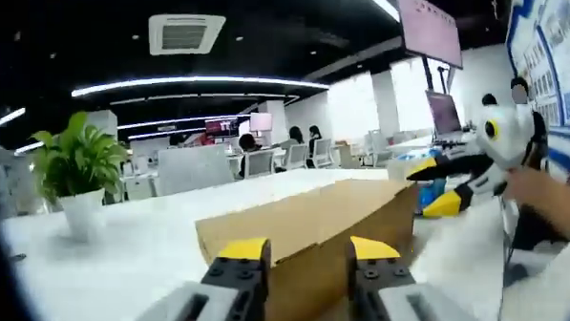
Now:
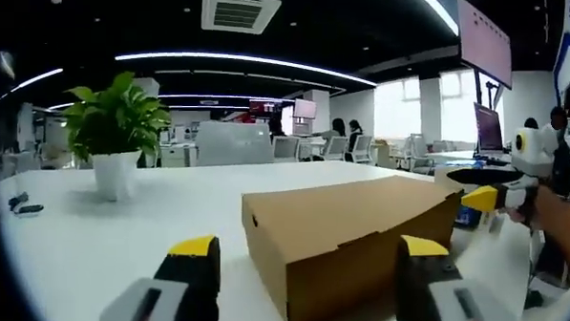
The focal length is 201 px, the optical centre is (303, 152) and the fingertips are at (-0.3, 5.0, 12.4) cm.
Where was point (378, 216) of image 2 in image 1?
[327, 223]
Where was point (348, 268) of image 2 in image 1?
[300, 279]
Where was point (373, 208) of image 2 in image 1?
[324, 215]
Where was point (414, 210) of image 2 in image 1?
[364, 212]
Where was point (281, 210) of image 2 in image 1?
[234, 232]
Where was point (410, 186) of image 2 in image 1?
[361, 187]
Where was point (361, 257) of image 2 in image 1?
[307, 268]
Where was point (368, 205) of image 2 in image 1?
[319, 213]
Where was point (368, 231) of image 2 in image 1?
[307, 244]
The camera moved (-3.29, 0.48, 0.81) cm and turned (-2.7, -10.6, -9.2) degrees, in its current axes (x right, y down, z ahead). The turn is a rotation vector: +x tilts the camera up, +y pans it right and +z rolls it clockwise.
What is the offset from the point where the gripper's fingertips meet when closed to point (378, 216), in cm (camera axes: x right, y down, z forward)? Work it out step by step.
In image 1: (327, 223)
Lens distortion: too large to triangulate
Depth by eye ≈ 18.0 cm
Right of the camera ≈ 7.3 cm
Down from the camera ≈ 6.2 cm
Offset = (right, down, depth) − fingertips = (7.3, 6.2, 18.0) − (-0.3, 5.0, 12.4) = (7.6, 1.2, 5.6) cm
Between the fingers? no
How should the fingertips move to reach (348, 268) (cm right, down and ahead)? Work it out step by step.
In image 1: (300, 279)
Lens distortion: too large to triangulate
Depth by eye ≈ 13.5 cm
Right of the camera ≈ 3.4 cm
Down from the camera ≈ 9.0 cm
Offset = (right, down, depth) − fingertips = (3.4, 9.0, 13.5) − (-0.3, 5.0, 12.4) = (3.7, 4.0, 1.1) cm
Between the fingers? no
